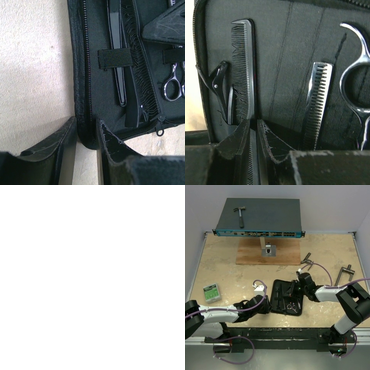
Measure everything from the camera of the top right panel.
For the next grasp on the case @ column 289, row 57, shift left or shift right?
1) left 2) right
2
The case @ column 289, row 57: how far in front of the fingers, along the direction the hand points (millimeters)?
10 millimeters
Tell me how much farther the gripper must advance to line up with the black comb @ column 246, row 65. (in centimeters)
2.9 centimeters
